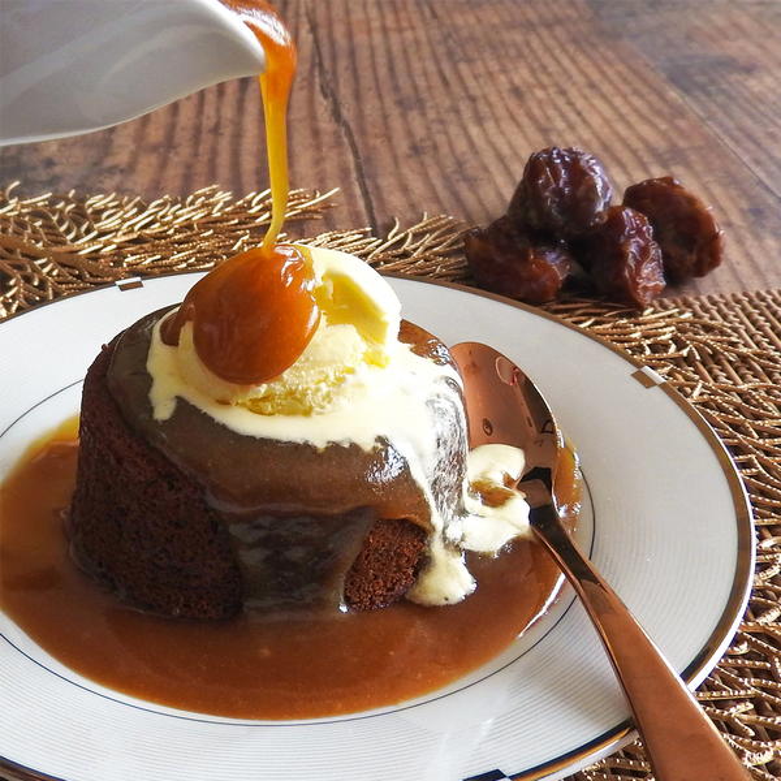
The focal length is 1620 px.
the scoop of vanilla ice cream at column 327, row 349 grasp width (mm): 42
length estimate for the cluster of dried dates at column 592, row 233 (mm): 69
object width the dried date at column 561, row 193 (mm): 24
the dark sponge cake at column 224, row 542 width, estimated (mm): 73
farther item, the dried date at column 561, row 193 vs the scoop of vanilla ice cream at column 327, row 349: dried date
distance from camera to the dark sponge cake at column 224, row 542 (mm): 325
